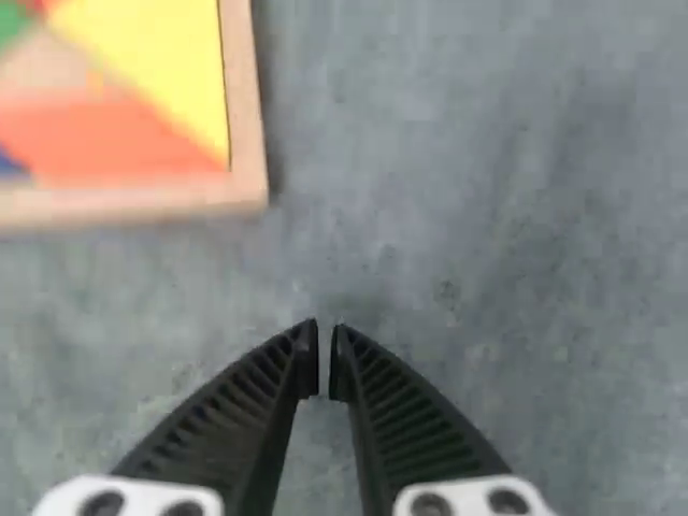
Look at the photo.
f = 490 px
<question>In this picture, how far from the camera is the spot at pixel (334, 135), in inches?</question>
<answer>around 5.8 in</answer>
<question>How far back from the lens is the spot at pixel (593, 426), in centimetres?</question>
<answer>around 13.9 cm</answer>
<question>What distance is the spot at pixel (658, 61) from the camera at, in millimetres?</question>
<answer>around 154 mm</answer>
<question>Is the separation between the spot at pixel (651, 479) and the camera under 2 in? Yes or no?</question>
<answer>no</answer>
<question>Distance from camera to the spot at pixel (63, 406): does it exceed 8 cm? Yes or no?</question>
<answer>yes</answer>
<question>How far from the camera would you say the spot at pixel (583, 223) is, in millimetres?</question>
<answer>around 146 mm</answer>
